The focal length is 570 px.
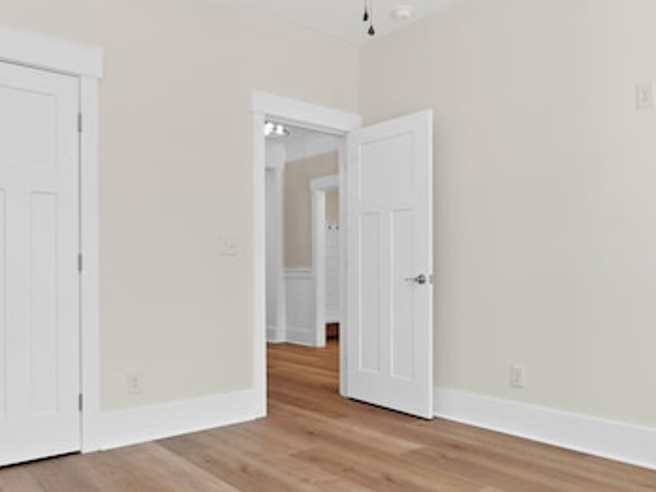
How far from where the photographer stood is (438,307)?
12.5ft

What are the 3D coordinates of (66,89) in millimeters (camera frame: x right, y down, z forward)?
(-1351, -806, 2920)

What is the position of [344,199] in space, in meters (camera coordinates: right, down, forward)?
(0.12, -0.34, 4.28)

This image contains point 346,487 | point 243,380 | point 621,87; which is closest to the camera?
point 346,487

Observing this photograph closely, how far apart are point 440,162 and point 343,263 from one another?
1040 mm

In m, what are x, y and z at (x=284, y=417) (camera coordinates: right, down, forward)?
(-0.28, 1.11, 3.62)

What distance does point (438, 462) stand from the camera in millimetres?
2808

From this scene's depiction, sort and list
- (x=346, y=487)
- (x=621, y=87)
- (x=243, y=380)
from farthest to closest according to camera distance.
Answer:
(x=243, y=380) > (x=621, y=87) > (x=346, y=487)

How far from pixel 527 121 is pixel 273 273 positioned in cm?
455

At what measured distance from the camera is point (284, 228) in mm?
7656

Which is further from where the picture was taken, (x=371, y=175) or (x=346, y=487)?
(x=371, y=175)

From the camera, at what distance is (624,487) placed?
8.29 ft

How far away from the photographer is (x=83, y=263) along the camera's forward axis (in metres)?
2.92

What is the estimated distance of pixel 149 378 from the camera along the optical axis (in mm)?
3133

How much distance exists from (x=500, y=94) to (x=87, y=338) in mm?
2743

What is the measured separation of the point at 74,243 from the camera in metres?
2.90

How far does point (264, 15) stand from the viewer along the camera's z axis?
3.79m

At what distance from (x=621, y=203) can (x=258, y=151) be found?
2.11 meters

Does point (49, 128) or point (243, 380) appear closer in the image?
point (49, 128)

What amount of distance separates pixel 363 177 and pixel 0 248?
7.80 ft

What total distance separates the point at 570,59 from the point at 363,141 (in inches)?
56.2

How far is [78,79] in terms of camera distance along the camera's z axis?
296 centimetres
